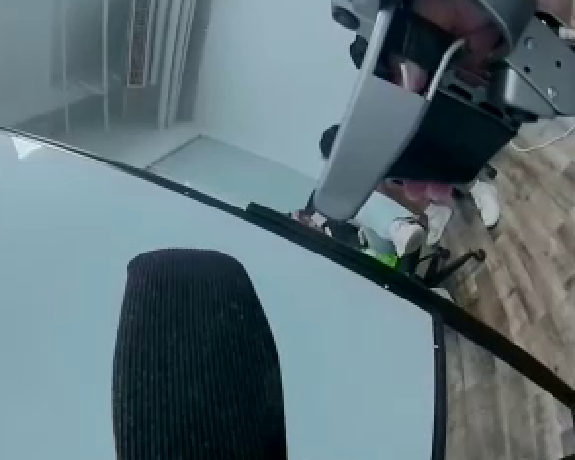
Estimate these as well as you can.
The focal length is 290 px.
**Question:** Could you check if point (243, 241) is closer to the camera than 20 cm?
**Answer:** No

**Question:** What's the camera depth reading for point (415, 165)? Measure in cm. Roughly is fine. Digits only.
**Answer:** 18

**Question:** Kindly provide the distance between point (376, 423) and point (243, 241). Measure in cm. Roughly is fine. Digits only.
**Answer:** 26

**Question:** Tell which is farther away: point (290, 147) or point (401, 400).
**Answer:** point (290, 147)

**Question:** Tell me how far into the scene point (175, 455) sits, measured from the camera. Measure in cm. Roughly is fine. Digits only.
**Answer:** 7

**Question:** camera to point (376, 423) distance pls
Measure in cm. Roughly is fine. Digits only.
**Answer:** 25

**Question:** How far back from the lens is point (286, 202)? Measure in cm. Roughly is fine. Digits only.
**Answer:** 303

